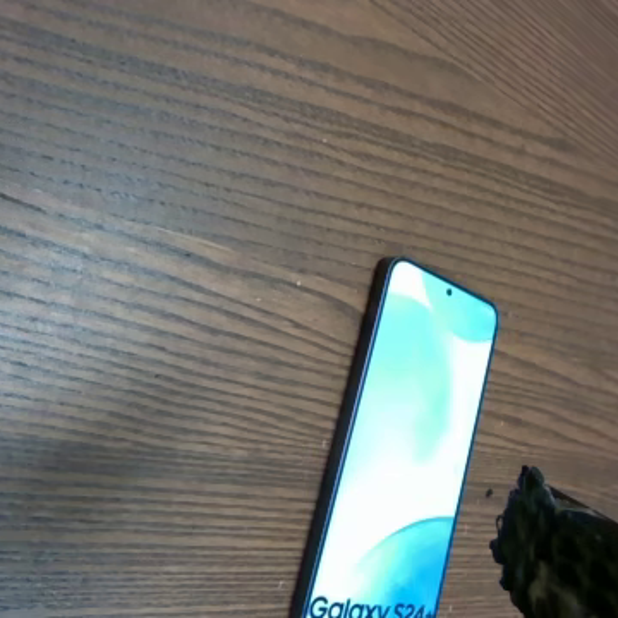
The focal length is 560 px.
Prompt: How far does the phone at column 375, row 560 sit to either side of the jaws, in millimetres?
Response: 52 mm to the right

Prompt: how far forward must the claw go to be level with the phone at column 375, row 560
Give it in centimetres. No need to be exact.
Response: 9 cm

